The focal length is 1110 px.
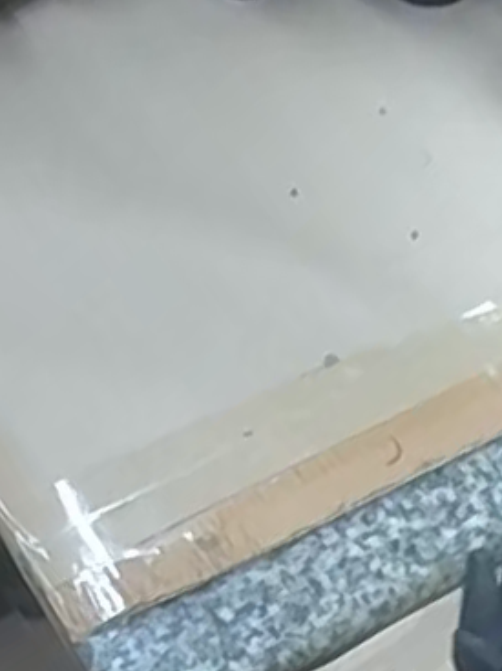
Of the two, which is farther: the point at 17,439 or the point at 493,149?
the point at 493,149

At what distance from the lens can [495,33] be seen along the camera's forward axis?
67.7 centimetres

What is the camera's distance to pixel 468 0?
0.711 metres

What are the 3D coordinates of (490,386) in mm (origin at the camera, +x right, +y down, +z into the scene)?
(103, 22, 483)

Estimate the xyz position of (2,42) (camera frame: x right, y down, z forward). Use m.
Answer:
(-0.147, -0.169, 0.689)

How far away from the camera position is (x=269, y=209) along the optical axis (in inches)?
22.05

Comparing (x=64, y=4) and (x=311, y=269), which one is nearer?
(x=311, y=269)

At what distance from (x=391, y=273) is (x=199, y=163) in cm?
11.7

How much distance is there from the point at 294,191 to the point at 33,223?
5.18 inches

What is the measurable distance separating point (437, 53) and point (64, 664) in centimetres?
82.3

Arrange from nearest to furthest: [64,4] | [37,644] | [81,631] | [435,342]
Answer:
[81,631]
[435,342]
[64,4]
[37,644]

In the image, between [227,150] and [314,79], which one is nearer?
[227,150]

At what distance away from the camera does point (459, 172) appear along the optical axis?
581mm

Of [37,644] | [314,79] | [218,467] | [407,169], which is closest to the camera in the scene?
[218,467]

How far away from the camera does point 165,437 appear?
1.523ft

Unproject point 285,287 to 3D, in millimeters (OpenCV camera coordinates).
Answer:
(16, -21, 519)

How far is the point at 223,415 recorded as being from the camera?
1.537 feet

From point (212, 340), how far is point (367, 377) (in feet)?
0.236

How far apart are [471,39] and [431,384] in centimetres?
27.3

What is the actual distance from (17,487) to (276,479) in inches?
4.16

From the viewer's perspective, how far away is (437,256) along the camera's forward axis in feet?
1.773

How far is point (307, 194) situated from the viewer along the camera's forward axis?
575mm

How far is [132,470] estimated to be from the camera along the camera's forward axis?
45.2cm
